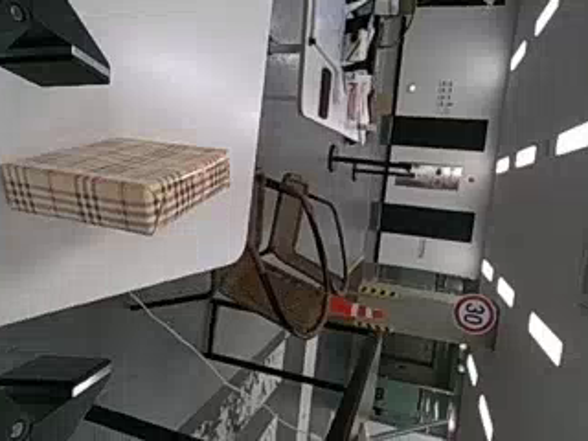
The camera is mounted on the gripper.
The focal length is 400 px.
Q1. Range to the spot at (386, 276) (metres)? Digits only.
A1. 9.87

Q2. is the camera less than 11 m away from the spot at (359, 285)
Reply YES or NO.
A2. YES

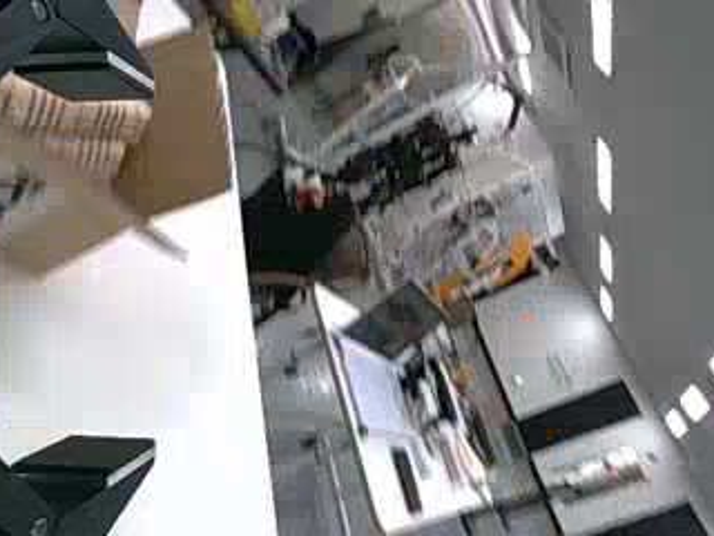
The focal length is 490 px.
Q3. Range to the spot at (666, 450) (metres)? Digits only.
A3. 8.05

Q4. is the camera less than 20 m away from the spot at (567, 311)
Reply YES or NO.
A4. YES

